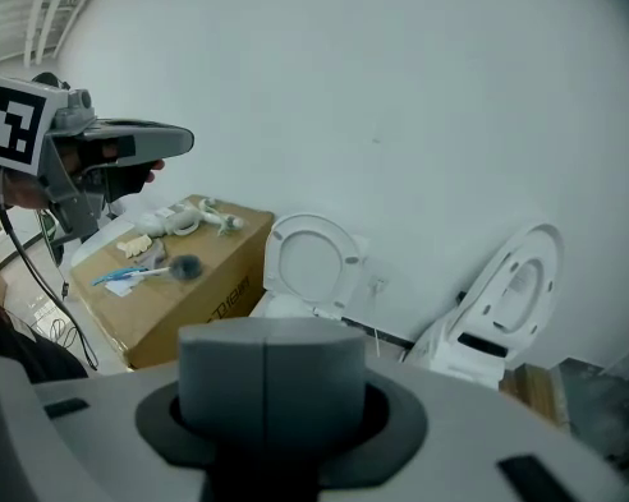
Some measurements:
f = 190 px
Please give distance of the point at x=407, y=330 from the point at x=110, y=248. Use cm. ~156.6 centimeters
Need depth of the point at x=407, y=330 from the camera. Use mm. ~1031 millimeters
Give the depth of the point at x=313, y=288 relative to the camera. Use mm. ~727 millimeters
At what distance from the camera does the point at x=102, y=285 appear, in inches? ~16.8 inches
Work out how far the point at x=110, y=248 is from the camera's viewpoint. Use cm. ~56.5 centimeters
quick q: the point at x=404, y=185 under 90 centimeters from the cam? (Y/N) Y
